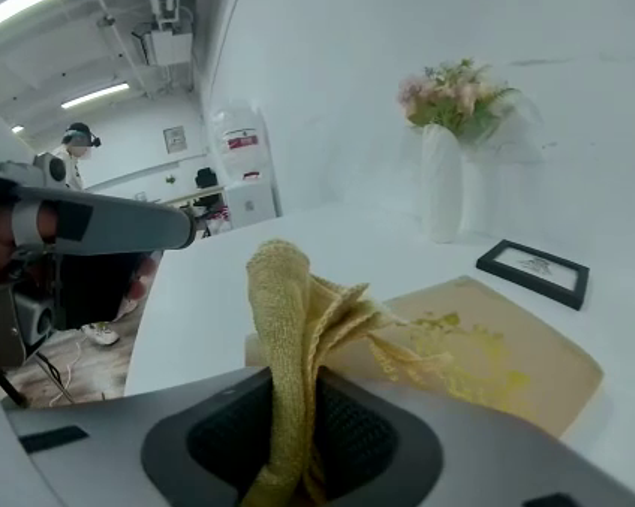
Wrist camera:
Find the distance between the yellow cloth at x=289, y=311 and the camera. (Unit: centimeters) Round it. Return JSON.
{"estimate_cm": 10}
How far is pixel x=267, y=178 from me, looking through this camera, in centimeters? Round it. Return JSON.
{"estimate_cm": 144}
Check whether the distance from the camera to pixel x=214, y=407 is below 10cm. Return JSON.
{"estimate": true}
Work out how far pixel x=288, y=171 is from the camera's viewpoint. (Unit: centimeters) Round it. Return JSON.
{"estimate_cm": 118}
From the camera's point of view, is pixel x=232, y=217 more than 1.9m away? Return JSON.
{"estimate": false}
